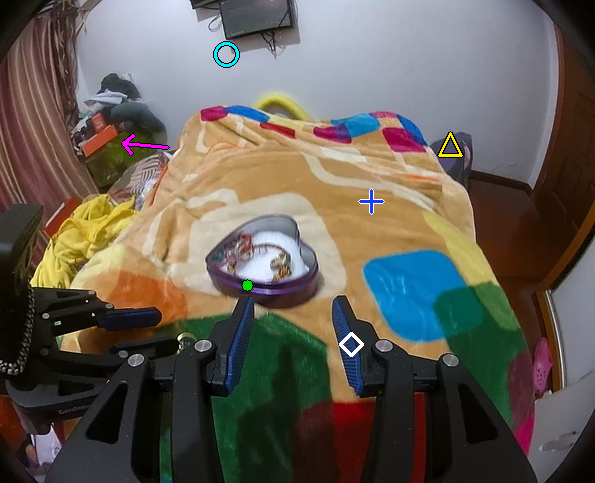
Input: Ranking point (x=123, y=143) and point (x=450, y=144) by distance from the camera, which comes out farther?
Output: point (x=123, y=143)
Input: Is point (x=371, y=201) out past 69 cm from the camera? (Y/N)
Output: N
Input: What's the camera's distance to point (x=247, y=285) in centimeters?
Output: 18.4
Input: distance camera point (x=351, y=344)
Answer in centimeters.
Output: 8.2
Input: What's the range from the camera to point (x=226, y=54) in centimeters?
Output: 98.0
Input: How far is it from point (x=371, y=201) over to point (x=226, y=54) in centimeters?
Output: 137.4
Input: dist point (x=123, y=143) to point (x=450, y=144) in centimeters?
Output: 207.1
